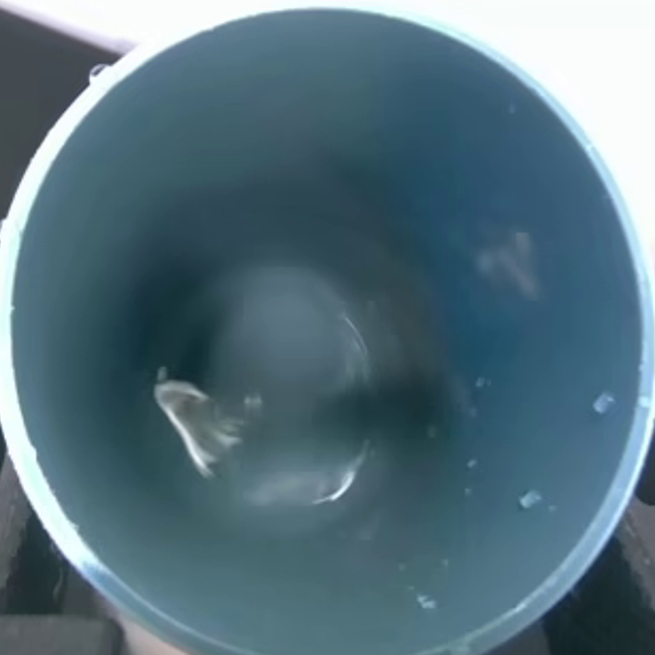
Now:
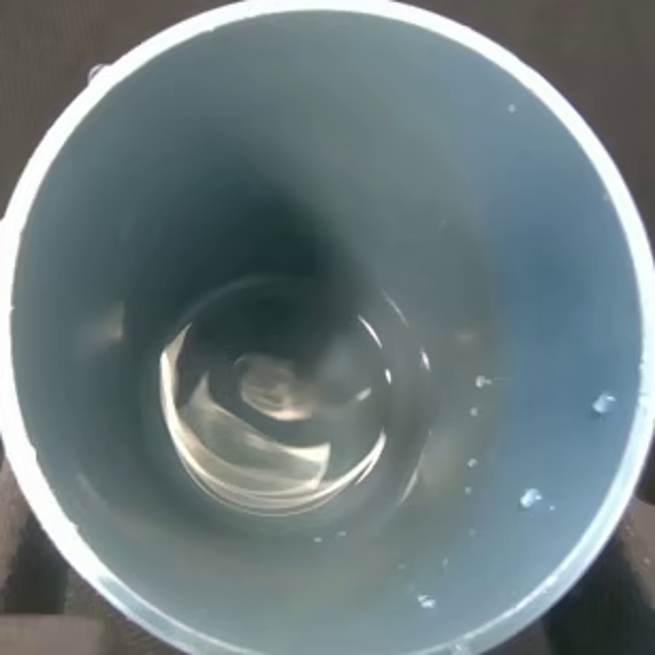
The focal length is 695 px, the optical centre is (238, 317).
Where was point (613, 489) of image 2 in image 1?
on the gripper
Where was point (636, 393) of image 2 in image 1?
on the gripper
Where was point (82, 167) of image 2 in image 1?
on the gripper
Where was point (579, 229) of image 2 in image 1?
on the gripper
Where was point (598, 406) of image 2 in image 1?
on the gripper
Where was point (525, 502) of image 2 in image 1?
on the gripper
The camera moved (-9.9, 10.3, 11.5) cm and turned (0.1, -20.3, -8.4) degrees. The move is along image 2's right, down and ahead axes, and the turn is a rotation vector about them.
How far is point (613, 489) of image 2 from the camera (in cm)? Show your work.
In image 1: it moves with the camera, so can't triangulate
Depth by eye ≈ 7.3 cm
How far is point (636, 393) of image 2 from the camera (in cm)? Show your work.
In image 1: it moves with the camera, so can't triangulate
Depth by eye ≈ 7.6 cm
